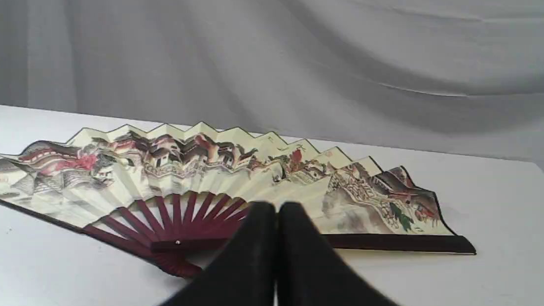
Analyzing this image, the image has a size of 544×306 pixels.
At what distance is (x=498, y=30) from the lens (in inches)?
53.66

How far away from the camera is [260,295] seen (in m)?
0.072

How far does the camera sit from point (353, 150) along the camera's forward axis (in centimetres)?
67.7

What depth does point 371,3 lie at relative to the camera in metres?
1.347

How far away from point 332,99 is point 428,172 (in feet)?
2.858

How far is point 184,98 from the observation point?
1481 millimetres

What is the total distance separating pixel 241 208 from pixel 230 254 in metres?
0.413

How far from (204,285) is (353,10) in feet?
4.558

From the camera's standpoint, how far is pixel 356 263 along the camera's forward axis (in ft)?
1.472

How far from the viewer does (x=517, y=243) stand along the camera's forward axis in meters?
0.502

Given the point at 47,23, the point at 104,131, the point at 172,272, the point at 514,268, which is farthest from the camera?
the point at 47,23

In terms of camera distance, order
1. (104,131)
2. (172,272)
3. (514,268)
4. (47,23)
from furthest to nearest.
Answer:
(47,23) → (104,131) → (514,268) → (172,272)

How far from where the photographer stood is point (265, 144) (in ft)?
2.155

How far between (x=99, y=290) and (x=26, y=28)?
1245mm

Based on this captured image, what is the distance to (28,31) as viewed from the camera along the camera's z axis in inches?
53.72

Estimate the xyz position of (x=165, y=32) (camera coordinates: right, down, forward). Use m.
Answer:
(-0.334, -0.379, 1.390)

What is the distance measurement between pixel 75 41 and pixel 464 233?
50.52 inches

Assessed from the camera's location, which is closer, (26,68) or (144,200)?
(144,200)

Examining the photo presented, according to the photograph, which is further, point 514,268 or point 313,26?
point 313,26

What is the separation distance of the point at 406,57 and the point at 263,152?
0.948 meters

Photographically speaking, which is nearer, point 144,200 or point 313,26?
point 144,200

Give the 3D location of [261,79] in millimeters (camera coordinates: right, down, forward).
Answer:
(-34, -243, 1459)

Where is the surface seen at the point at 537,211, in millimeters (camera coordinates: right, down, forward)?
(331, 72, 565)
